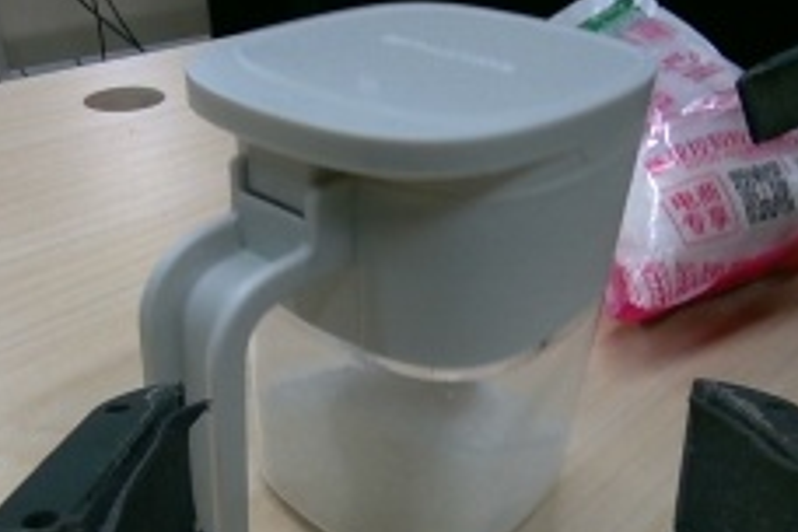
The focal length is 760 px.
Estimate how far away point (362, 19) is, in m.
0.167
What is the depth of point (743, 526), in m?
0.086
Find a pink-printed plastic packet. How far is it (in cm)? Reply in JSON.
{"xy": [726, 218], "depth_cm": 26.8}
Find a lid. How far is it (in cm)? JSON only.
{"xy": [418, 89], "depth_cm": 13.0}
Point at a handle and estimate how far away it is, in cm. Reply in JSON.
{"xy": [267, 246], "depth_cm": 13.5}
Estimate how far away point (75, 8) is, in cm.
169.4
